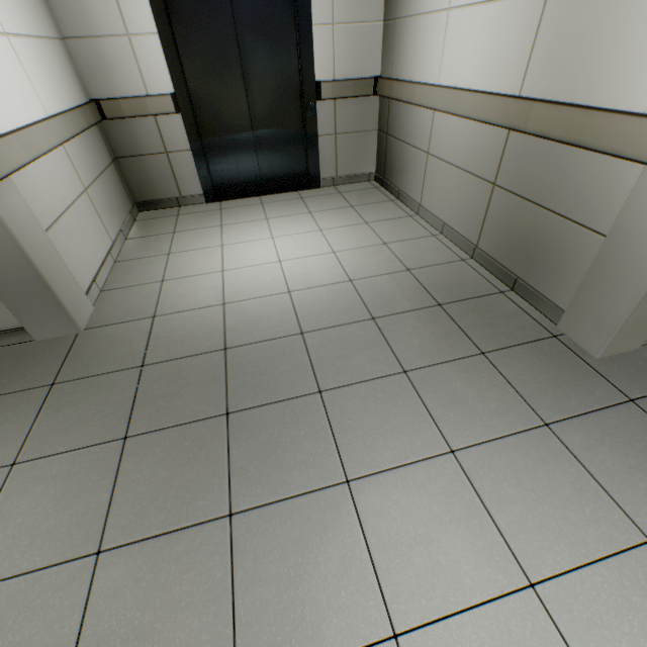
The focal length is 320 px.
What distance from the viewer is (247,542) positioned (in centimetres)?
125

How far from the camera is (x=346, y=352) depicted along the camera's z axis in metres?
1.99

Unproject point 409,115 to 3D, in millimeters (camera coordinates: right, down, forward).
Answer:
(881, -2117, 3297)

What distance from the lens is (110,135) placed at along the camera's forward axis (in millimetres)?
3473

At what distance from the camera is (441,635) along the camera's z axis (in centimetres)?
103

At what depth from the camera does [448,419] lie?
1609mm

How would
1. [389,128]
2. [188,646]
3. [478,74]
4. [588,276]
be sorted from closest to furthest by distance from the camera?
[188,646] < [588,276] < [478,74] < [389,128]

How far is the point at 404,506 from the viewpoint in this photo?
1.31 m

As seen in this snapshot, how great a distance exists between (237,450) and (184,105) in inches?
144

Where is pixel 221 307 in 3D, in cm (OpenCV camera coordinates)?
(-76, -12, 241)

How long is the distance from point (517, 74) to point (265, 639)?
10.1 feet

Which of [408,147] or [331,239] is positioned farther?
[408,147]

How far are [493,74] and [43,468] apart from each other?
3477 millimetres

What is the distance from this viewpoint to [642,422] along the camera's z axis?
5.07 ft

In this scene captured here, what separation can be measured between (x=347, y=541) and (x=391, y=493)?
258 millimetres

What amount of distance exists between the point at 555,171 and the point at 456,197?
0.98 metres

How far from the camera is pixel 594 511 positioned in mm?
1271

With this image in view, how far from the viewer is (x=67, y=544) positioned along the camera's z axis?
127 cm

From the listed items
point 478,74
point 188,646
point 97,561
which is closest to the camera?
point 188,646

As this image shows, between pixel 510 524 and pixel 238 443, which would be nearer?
pixel 510 524

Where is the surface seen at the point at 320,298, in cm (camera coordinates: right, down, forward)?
(-2, -19, 243)

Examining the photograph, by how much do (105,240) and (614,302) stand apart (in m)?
3.80
